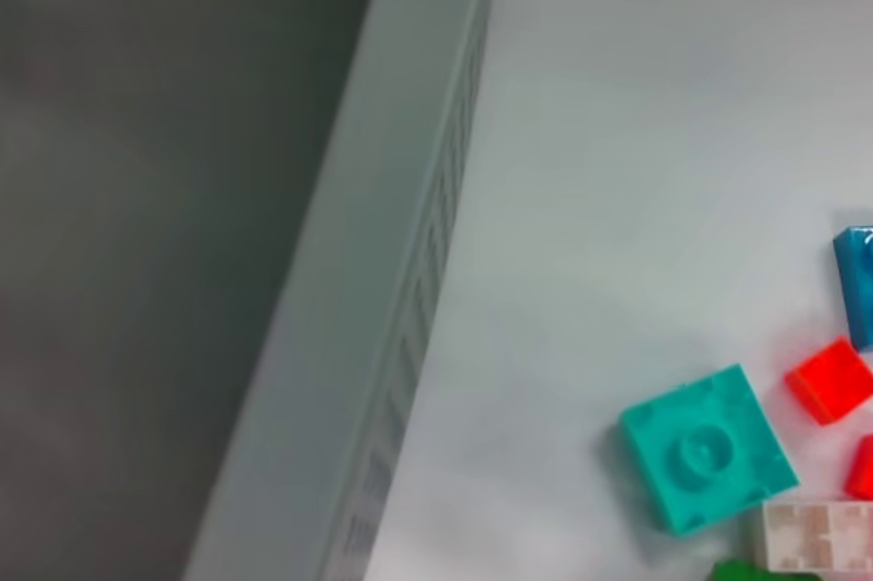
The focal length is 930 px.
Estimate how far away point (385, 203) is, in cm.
8.4
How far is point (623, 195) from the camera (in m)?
0.25
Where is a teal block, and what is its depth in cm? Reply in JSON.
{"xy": [707, 446], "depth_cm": 22.0}
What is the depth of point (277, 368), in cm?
7.9
